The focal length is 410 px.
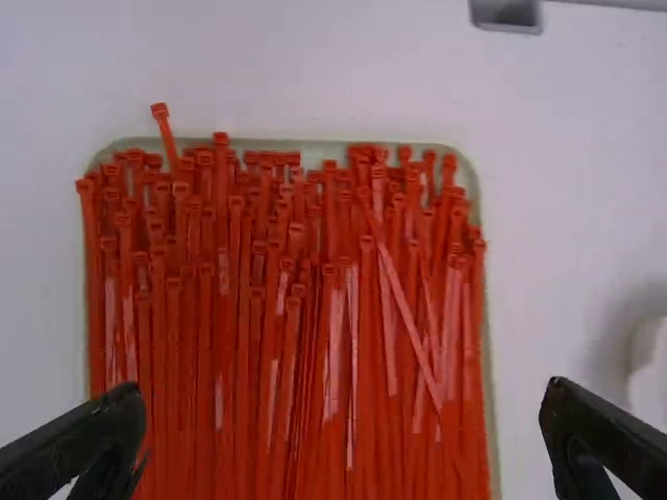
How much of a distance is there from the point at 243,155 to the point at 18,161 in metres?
0.13

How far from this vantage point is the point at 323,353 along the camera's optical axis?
262 mm

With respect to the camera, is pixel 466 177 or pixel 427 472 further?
pixel 466 177

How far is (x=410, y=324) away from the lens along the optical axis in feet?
0.91

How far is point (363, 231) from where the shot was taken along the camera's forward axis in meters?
0.27

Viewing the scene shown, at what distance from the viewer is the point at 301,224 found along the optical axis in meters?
0.27

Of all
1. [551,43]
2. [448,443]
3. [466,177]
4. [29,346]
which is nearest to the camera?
[29,346]

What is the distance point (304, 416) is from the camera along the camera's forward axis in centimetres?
25.8

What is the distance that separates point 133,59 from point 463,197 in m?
0.24

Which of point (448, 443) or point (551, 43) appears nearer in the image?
point (448, 443)

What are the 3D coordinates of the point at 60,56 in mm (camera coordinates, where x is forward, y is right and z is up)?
(256, -179, 125)

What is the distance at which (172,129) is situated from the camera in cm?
26.5

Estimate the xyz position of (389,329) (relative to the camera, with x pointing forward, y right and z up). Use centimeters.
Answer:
(27.3, 3.1, -5.1)

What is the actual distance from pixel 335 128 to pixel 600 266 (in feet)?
0.79

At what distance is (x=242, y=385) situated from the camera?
25.0 centimetres

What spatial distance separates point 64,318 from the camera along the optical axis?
24.1 centimetres

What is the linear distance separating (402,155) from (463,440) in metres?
0.20
